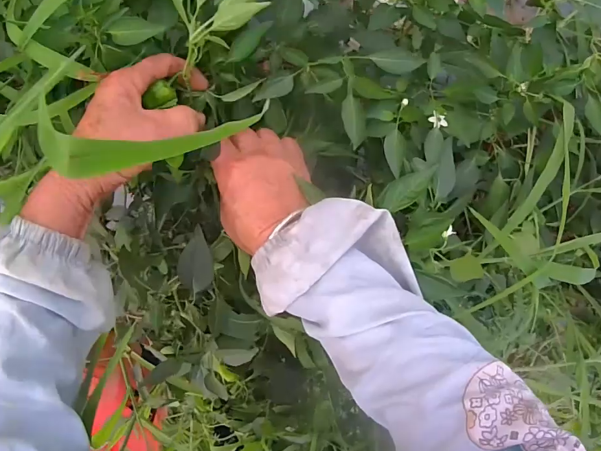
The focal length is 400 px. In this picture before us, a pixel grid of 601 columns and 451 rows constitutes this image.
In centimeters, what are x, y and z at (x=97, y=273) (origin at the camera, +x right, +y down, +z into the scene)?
(-14.0, 3.1, 24.7)

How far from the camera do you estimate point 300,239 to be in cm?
26.7

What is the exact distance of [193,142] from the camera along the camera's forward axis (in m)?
0.152

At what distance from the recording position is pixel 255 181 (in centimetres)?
29.7

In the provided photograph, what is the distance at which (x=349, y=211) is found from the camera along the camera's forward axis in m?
0.288

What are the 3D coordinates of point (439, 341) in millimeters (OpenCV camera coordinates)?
(89, 74, 237)

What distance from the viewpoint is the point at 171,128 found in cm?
25.1

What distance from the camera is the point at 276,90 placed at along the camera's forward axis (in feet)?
1.048

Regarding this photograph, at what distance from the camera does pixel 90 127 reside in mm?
228

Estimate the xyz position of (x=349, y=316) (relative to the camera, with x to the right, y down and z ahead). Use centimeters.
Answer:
(3.2, 5.9, 25.2)

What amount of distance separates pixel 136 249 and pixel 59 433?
240mm

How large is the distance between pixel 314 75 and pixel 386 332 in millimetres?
220

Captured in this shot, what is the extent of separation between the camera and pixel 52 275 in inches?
7.60

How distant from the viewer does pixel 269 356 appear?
484 mm
